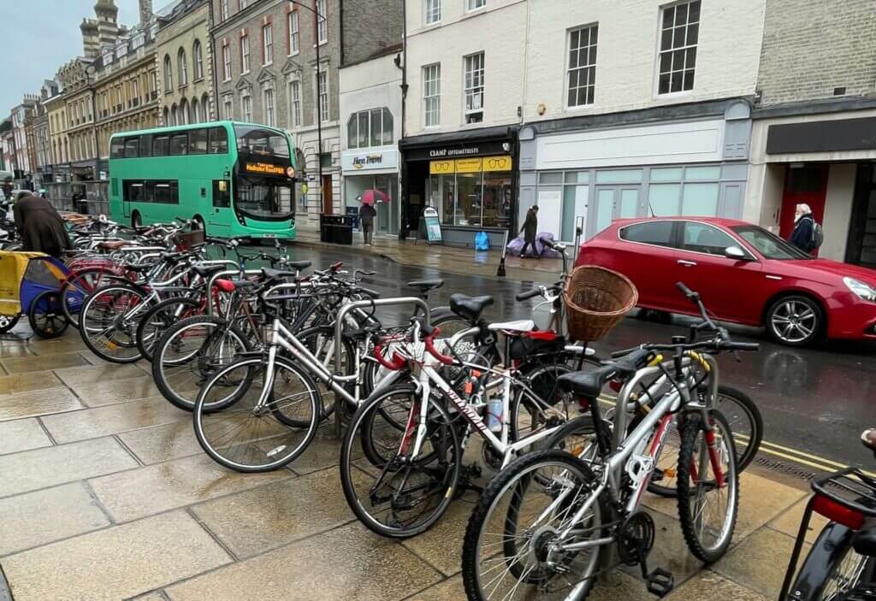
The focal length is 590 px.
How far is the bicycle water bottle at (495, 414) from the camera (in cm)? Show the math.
Opposite edges: (495, 397), (494, 432)
Real size ≈ 19.4 cm
Apparent size = √((495 - 494)² + (432 - 397)²) = 35 px
Distance = focal length × real size / apparent size = 590 × 19.4 / 35 = 327.0 cm
